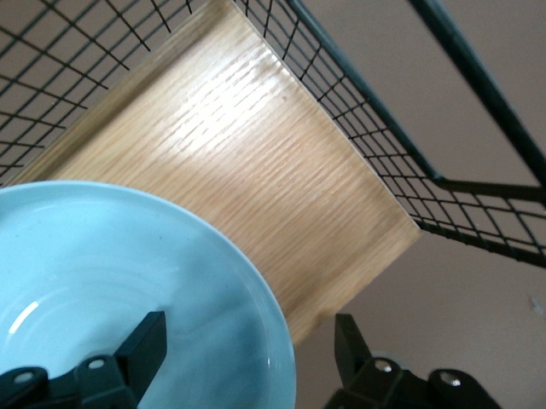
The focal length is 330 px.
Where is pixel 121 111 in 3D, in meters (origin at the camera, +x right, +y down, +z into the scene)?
(-0.070, -0.043, 0.149)

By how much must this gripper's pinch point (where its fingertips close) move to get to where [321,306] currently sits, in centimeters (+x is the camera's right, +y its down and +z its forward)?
(3.4, -0.8, 0.5)

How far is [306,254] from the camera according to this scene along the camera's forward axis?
0.17 m

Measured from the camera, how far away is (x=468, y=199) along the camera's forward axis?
0.34 m

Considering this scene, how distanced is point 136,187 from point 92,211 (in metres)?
0.02

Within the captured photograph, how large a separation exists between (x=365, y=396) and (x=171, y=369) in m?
0.11

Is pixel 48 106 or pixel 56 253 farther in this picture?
pixel 48 106

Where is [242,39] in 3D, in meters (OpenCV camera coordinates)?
(-0.015, -0.076, 0.150)

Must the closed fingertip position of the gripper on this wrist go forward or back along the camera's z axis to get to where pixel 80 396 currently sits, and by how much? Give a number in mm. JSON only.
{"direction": "back", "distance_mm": 68}

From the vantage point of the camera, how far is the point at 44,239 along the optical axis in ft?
0.47

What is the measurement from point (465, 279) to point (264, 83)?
31.7 centimetres

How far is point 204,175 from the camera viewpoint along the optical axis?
0.16 m

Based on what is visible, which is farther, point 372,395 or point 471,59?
point 372,395

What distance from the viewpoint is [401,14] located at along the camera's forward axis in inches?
12.31

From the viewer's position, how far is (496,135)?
0.34 m

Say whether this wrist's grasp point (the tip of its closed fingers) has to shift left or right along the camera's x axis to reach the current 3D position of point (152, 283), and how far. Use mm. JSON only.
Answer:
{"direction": "left", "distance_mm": 46}

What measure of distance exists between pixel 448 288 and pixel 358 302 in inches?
3.91

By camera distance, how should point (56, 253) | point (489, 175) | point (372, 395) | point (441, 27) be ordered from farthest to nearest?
point (489, 175)
point (56, 253)
point (372, 395)
point (441, 27)

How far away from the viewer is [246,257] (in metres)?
0.15

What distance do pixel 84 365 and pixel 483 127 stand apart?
0.38 meters

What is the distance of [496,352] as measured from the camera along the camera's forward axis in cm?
36.4

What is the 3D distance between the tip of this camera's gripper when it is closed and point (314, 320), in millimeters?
32

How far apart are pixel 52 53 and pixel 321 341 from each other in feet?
1.21

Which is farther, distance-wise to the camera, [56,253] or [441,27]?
[56,253]

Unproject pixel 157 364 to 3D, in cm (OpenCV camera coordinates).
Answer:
(-5.1, 6.9, 14.2)

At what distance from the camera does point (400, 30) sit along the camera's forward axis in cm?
31.4

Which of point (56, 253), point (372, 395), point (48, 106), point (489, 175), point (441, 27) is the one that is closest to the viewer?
point (441, 27)
